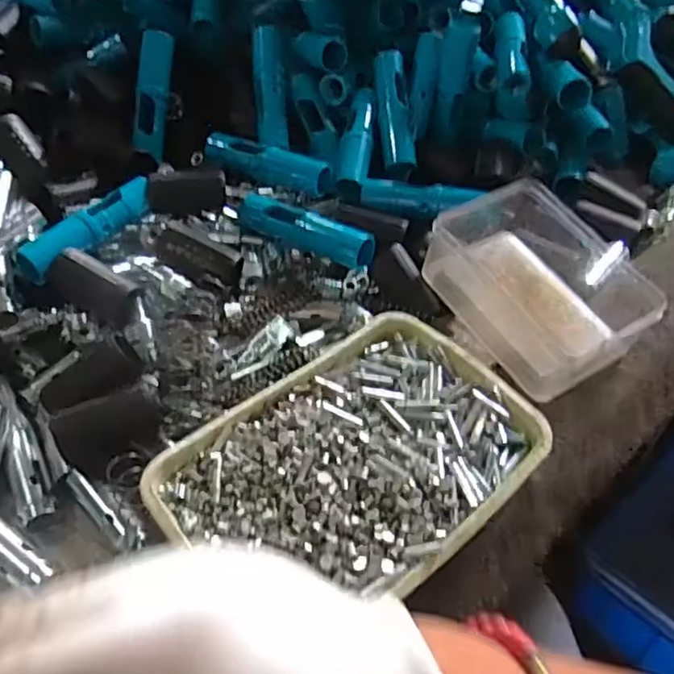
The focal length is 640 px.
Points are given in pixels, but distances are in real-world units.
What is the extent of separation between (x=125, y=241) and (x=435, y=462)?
329 mm

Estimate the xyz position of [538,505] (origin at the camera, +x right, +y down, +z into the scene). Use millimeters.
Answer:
(124, 104, 393)

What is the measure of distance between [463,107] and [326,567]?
0.47 m

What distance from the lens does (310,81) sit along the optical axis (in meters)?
0.61

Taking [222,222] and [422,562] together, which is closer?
[422,562]

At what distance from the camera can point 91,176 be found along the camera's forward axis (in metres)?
0.56

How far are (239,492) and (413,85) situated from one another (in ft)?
1.48

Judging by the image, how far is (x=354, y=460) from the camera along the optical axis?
349 mm

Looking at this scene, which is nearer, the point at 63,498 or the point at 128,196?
the point at 63,498

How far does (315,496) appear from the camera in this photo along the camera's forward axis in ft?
1.09

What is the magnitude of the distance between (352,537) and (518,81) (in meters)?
0.45

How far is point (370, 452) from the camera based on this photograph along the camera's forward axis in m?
0.35

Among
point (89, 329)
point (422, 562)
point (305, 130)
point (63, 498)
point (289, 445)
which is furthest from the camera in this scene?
point (305, 130)

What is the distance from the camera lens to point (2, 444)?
1.342 feet

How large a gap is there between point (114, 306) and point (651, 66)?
1.816ft

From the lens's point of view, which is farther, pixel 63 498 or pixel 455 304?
pixel 455 304

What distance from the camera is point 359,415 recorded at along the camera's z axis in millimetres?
380

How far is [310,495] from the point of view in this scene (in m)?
0.33

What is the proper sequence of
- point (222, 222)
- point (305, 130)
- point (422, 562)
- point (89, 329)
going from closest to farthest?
point (422, 562), point (89, 329), point (222, 222), point (305, 130)

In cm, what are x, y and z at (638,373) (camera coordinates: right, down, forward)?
(21.8, 2.6, 46.1)

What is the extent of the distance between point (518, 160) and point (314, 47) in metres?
0.22

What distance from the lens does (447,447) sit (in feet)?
1.21

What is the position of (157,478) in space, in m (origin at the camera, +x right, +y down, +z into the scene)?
(-0.098, 0.077, 0.348)
